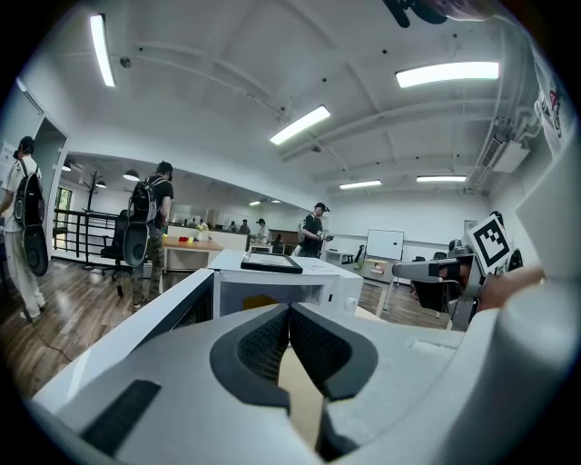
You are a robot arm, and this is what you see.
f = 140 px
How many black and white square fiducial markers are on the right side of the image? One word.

One

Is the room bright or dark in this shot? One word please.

Bright

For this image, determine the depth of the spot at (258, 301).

About 1.6 feet from the camera.

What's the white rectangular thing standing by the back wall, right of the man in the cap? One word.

Whiteboard

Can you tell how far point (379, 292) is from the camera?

9.7 feet or so.

